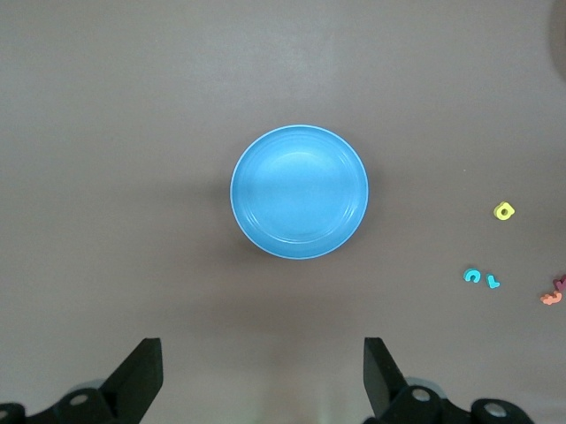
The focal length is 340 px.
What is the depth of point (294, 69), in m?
0.469
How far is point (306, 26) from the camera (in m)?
0.454
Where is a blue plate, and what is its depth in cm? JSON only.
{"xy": [299, 185], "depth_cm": 50.9}
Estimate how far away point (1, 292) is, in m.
0.549
